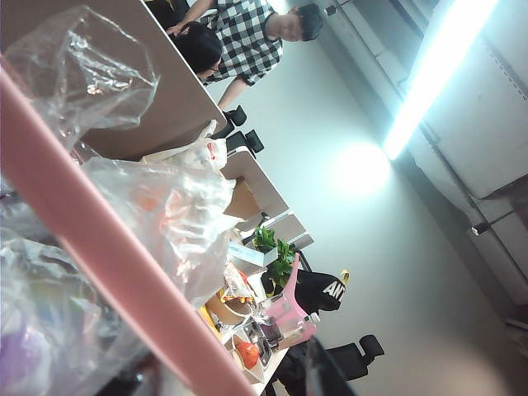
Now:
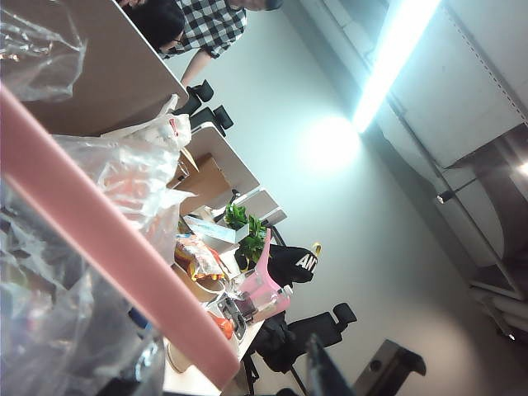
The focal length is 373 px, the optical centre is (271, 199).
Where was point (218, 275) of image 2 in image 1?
[246, 299]
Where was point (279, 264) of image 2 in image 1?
[305, 290]
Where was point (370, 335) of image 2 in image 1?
[398, 370]
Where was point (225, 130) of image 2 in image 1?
[256, 154]
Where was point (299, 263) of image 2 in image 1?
[327, 290]
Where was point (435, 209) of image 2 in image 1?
[469, 241]
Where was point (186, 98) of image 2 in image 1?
[225, 124]
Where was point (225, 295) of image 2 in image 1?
[252, 319]
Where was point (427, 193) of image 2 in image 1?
[461, 224]
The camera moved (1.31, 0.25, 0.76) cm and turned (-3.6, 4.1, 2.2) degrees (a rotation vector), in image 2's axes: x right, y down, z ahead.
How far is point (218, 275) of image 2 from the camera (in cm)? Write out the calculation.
Same point in image 1: (246, 299)
Lens distortion: small
Without the rotation = (246, 299) rotated by (3.6, -4.1, -2.2) degrees = (223, 276)
Shift in x = 223 − 218 = 5 px, too small to triangulate
Estimated depth ≈ 107.8 cm
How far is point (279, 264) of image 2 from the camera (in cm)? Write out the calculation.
Same point in image 1: (305, 290)
Lens distortion: small
Without the rotation = (305, 290) rotated by (3.6, -4.1, -2.2) degrees = (281, 264)
Shift in x = 281 − 279 = 2 px, too small to triangulate
Estimated depth ≈ 201.1 cm
